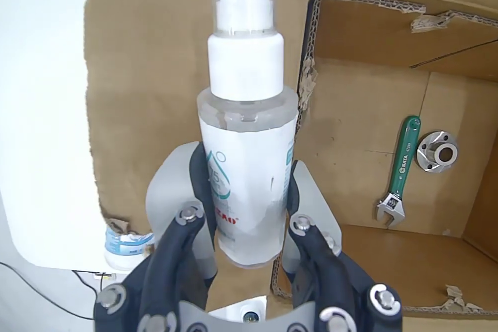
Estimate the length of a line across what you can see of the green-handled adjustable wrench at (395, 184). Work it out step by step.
True span ≈ 15.3 cm
Endpoints: (388, 227), (407, 117)
Apparent span = √((407 - 388)² + (227 - 117)²) = 112 px
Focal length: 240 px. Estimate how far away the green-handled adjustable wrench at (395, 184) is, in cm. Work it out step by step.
Distance = focal length × true span / apparent span = 240 × 15.3 / 112 = 32.8 cm
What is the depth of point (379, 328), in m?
0.063
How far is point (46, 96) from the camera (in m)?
0.331
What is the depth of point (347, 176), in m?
0.332
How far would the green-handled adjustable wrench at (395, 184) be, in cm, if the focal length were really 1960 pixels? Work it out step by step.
Distance = focal length × true span / apparent span = 1960 × 15.3 / 112 = 267.8 cm
